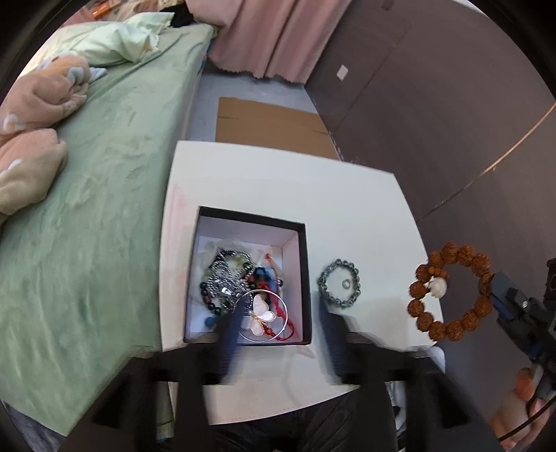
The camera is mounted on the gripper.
**Question:** If I'm looking through this camera, how far away is the point at (140,96)? Give it in centimeters. A rough figure will do.
**Answer:** 29

**Question:** Estimate depth: the point at (225,170). Give it in centimeters. A rough figure will do.
**Answer:** 27

**Question:** Between the point at (409,243) and the point at (311,371), what's closest to the camera?
**Answer:** point at (311,371)

